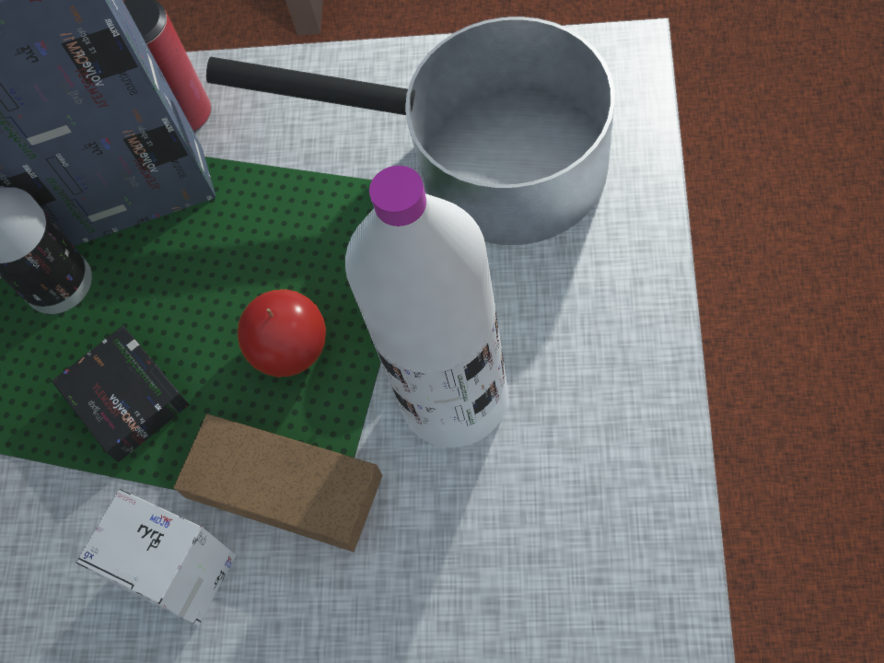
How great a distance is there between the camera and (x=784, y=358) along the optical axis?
1798mm

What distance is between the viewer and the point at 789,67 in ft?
6.70

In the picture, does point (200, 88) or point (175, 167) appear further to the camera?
point (200, 88)

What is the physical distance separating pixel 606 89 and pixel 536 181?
116 millimetres

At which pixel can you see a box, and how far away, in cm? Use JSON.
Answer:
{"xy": [120, 394], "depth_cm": 88.2}

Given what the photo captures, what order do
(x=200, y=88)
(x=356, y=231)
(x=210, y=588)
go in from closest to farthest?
(x=356, y=231) < (x=210, y=588) < (x=200, y=88)

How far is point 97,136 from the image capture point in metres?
0.87

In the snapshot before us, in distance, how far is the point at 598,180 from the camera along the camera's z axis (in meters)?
0.91

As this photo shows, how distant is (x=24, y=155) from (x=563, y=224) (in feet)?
1.44

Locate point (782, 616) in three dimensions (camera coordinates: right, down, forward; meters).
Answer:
(0.510, 0.427, 1.626)

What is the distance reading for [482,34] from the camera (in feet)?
3.04

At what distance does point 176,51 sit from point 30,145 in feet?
0.52

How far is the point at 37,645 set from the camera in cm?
83.1

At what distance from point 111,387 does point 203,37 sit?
4.974 feet

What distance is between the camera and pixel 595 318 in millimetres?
895

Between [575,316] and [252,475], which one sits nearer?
[252,475]

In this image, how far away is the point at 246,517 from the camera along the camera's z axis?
850 millimetres

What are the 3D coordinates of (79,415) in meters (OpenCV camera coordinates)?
(-0.293, 0.068, 0.878)
